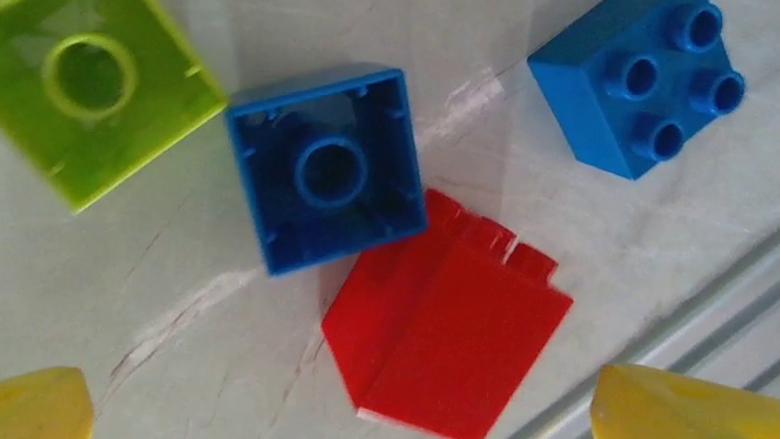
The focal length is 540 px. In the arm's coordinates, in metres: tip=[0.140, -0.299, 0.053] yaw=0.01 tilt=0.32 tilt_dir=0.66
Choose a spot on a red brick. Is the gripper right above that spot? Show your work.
Red brick: at (447, 333)
Where the gripper would land: (298, 300)
Offset right in the picture ≈ 0.023 m
Offset up in the picture ≈ 0.004 m
Picture right, in the arm's axes = (cos(yaw), sin(yaw)) = (cos(0.01), sin(0.01)) = (1.000, 0.010)
Picture up, in the arm's axes = (-sin(yaw), cos(yaw)) = (-0.010, 1.000)
Move = offset right · picture right + offset up · picture up = 0.023 · (1.000, 0.010) + 0.004 · (-0.010, 1.000) = (0.023, 0.004) m
New position = tip + move = (0.140, -0.299) + (0.023, 0.004) = (0.163, -0.295) m
Length of the move = √(0.023² + 0.004²) = 0.023 m
Lined up (within 0.02 m)? 0.023 ≥ 0.02, so no
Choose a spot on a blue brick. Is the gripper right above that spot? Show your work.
Blue brick: at (323, 168)
Where the gripper would land: (298, 300)
Offset right in the picture ≈ 0.003 m
Offset up in the picture ≈ 0.034 m
Picture right, in the arm's axes = (cos(yaw), sin(yaw)) = (cos(0.01), sin(0.01)) = (1.000, 0.010)
Picture up, in the arm's axes = (-sin(yaw), cos(yaw)) = (-0.010, 1.000)
Move = offset right · picture right + offset up · picture up = 0.003 · (1.000, 0.010) + 0.034 · (-0.010, 1.000) = (0.003, 0.034) m
New position = tip + move = (0.140, -0.299) + (0.003, 0.034) = (0.143, -0.265) m
Length of the move = √(0.003² + 0.034²) = 0.034 m
Lined up (within 0.02 m)? 0.034 ≥ 0.02, so no
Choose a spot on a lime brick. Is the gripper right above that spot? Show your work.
Lime brick: at (76, 65)
Where the gripper would land: (298, 300)
Offset right in the picture ≈ -0.038 m
Offset up in the picture ≈ 0.055 m
Picture right, in the arm's axes = (cos(yaw), sin(yaw)) = (cos(0.01), sin(0.01)) = (1.000, 0.010)
Picture up, in the arm's axes = (-sin(yaw), cos(yaw)) = (-0.010, 1.000)
Move = offset right · picture right + offset up · picture up = -0.038 · (1.000, 0.010) + 0.055 · (-0.010, 1.000) = (-0.039, 0.055) m
New position = tip + move = (0.140, -0.299) + (-0.039, 0.055) = (0.101, -0.244) m
Length of the move = √((-0.039)² + 0.055²) = 0.067 m
Lined up (within 0.02 m)? 0.067 ≥ 0.02, so no
